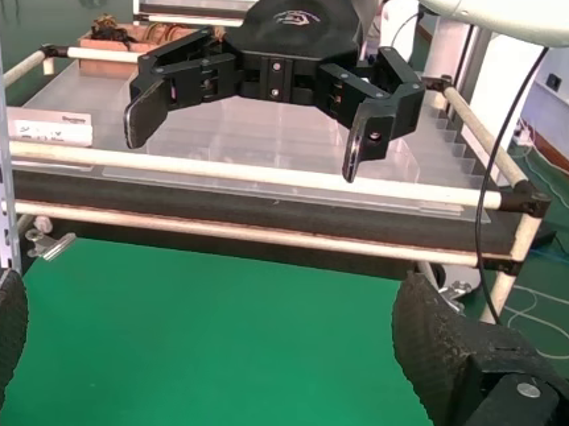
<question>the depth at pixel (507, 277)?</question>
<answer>It's roughly 106.0 cm from the lens.</answer>
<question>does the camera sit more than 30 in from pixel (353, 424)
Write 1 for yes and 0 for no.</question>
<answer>0</answer>
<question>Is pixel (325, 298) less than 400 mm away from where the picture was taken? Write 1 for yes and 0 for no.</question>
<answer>0</answer>
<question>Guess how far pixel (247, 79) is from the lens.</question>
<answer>It's about 32.3 cm away.</answer>
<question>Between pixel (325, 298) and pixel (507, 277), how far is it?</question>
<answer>Around 43.7 cm, point to point.</answer>
